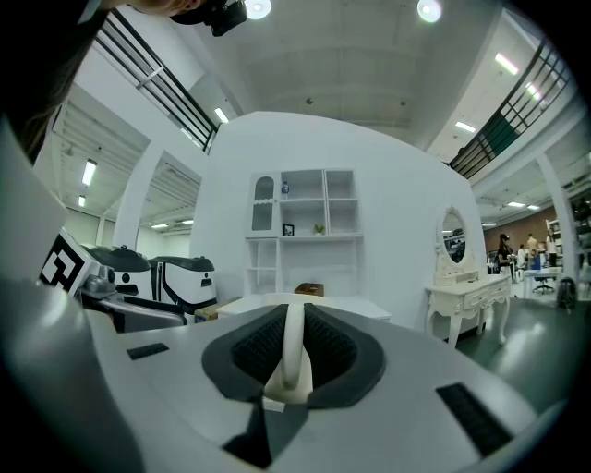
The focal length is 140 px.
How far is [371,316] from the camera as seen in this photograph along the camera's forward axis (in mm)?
627

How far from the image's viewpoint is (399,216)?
123.4cm

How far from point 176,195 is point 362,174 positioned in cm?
355.2

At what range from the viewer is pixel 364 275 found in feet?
3.356

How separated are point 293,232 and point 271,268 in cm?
43.4

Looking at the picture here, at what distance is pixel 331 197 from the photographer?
1.383 m

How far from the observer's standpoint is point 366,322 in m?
0.069

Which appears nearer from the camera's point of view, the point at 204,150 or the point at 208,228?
the point at 208,228

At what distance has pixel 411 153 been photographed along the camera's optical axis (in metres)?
1.358

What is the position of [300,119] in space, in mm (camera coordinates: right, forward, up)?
(64, 1770, 1766)

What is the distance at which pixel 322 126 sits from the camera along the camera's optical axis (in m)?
1.661

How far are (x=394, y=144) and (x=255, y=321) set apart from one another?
2269 millimetres

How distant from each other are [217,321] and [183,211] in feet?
14.107

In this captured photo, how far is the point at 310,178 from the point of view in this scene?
4.381ft

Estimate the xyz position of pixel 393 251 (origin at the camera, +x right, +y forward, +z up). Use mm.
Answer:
(938, 1180, -158)

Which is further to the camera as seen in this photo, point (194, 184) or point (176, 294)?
point (194, 184)

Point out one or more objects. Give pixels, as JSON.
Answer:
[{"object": "cream strip", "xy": [292, 346]}]

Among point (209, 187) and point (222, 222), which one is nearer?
point (222, 222)
